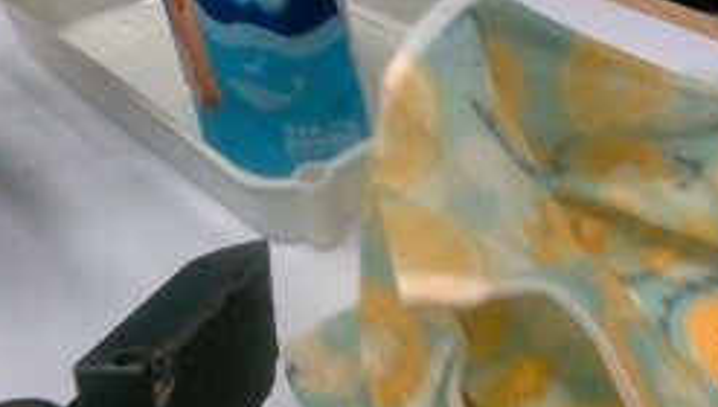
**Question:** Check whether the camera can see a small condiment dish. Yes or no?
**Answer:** No.

